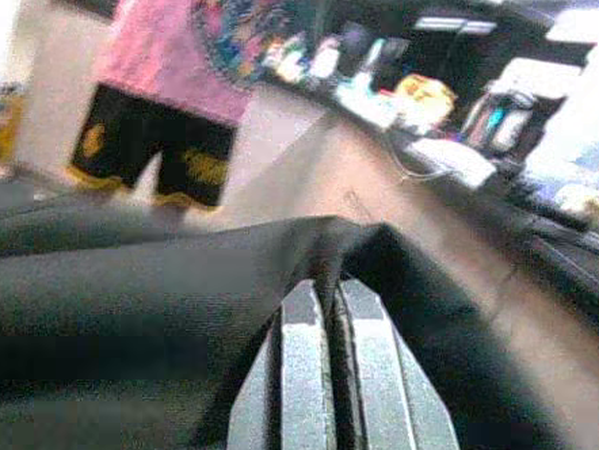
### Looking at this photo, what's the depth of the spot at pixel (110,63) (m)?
1.03

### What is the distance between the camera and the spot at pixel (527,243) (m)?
0.88

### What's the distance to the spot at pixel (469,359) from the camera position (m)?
0.11

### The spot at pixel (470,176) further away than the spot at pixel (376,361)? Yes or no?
Yes

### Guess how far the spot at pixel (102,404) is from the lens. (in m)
0.10

